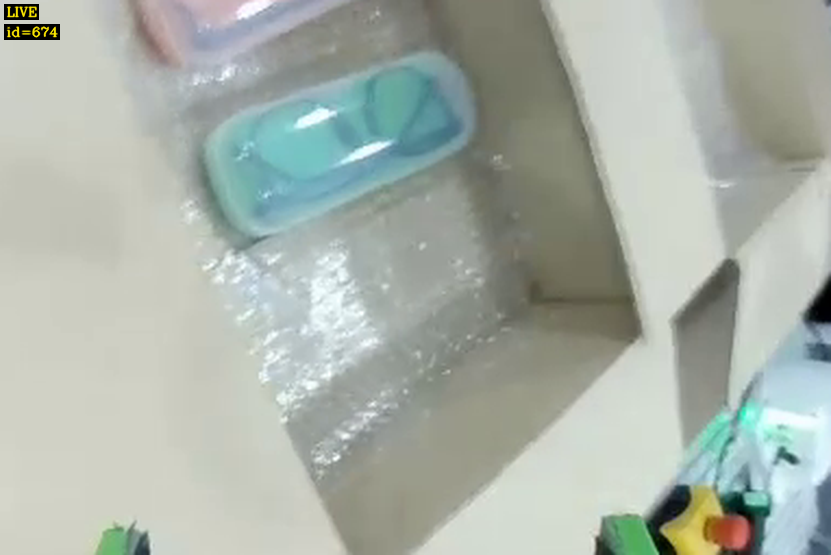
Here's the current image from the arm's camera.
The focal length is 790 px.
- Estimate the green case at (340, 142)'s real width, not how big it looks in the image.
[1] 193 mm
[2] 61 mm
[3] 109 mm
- [2] 61 mm
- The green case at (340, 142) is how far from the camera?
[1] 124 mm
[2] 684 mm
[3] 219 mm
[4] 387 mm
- [4] 387 mm
